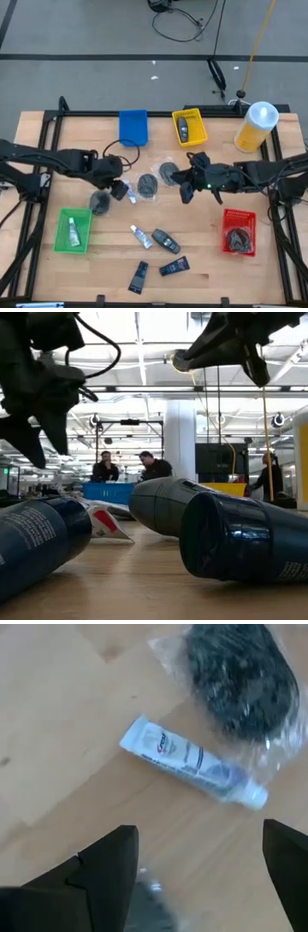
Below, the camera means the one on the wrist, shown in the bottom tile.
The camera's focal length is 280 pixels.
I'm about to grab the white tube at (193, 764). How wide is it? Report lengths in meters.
0.021 meters
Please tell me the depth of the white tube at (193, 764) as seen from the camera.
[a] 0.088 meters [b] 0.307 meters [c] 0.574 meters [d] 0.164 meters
[d]
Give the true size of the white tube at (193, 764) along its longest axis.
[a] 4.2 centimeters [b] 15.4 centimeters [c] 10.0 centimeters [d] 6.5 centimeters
[c]
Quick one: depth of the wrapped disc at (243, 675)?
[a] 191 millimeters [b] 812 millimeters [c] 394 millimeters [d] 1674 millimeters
[a]
